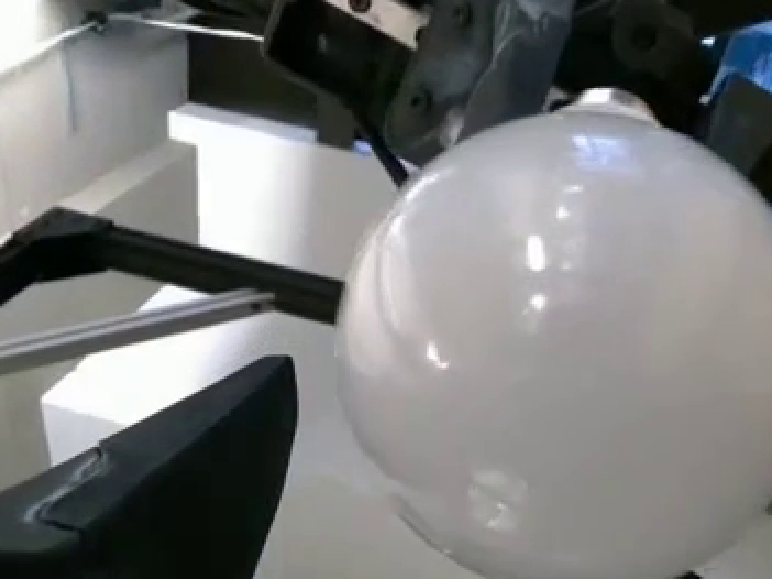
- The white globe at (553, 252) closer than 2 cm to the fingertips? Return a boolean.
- false
